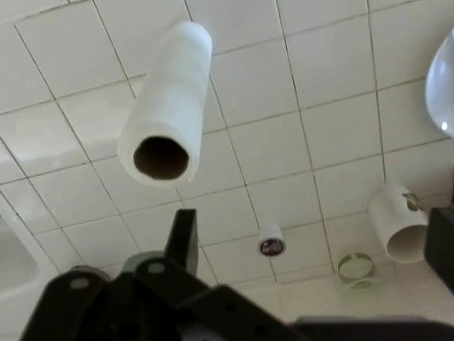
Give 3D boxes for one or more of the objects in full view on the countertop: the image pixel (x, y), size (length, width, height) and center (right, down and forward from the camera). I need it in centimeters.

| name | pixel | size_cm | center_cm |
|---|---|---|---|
| white paper towel roll | [159, 145] | [6.4, 6.3, 27.7] | [-5.5, -9.2, 46.1] |

